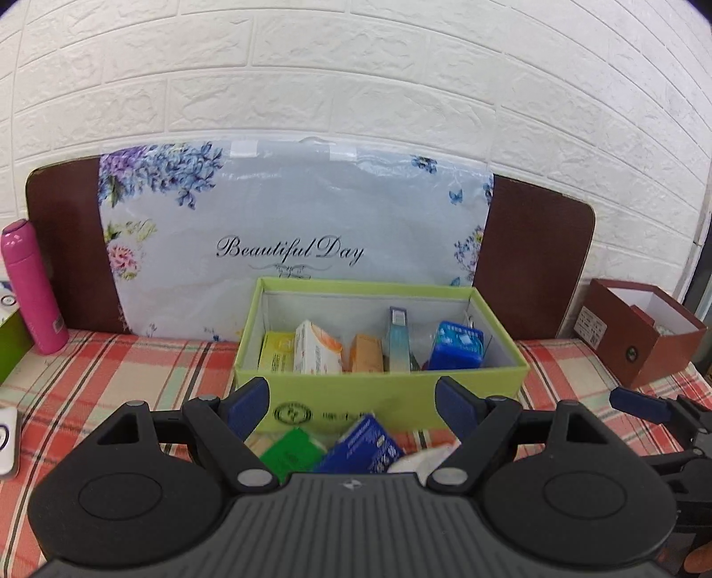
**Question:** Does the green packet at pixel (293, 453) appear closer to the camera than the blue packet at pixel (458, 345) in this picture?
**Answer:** Yes.

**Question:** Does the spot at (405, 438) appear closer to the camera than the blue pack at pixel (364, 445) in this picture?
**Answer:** No.

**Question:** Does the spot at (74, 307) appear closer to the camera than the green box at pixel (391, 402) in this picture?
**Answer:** No.

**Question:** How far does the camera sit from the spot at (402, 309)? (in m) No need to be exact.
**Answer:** 0.42

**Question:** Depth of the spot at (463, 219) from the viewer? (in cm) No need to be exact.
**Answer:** 38

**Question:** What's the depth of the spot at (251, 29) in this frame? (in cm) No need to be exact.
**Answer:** 26

